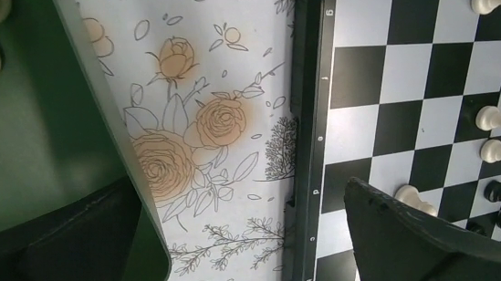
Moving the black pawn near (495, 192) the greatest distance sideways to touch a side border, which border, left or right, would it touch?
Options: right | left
left
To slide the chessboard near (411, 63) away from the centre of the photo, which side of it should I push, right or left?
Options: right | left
left
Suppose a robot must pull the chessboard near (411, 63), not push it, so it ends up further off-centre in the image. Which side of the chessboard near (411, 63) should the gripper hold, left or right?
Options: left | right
right
